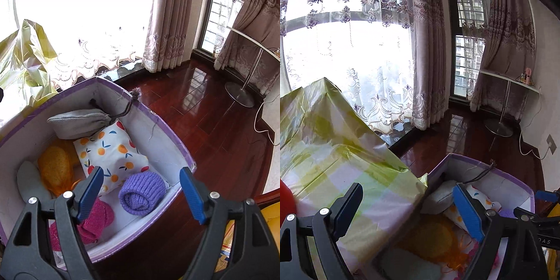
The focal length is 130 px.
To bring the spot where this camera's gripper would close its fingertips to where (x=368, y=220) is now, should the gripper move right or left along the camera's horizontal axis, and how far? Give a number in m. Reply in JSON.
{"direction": "left", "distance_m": 0.056}

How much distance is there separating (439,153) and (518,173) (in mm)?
805

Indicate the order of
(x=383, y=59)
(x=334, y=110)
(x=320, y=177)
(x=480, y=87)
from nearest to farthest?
(x=320, y=177), (x=334, y=110), (x=383, y=59), (x=480, y=87)

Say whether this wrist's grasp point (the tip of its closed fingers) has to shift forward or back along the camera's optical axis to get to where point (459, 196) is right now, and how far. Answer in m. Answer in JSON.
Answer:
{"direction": "back", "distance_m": 0.030}

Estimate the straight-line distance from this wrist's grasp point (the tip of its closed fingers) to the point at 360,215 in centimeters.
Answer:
9.7

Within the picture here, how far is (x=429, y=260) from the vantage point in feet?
0.607

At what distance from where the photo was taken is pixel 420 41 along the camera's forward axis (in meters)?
0.813

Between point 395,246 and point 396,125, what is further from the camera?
point 396,125

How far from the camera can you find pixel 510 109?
1.554 metres

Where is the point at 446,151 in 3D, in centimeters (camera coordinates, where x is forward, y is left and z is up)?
(118.6, -24.2, -10.4)

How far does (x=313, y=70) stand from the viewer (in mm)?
434

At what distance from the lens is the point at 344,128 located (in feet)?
0.803

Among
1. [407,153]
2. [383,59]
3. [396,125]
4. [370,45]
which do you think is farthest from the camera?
[396,125]

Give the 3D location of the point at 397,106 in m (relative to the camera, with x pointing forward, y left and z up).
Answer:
(1.153, 0.197, 0.302)

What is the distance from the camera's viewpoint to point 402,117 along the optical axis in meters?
1.278

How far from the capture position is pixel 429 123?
4.270 ft

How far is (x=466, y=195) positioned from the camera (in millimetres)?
91

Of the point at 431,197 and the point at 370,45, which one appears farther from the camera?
the point at 370,45

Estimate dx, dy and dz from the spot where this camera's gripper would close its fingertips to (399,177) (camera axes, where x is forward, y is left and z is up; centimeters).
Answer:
(8.2, 2.0, -1.8)

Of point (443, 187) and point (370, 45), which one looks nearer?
point (443, 187)

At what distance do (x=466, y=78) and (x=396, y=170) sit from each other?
1.936 metres

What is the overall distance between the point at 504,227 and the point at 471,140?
1.384m

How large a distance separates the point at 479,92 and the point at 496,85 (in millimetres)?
316

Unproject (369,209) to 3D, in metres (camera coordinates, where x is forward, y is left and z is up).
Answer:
(0.161, 0.070, -0.100)

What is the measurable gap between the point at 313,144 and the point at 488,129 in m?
1.687

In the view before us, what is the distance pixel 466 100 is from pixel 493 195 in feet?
5.974

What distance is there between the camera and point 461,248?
201 mm
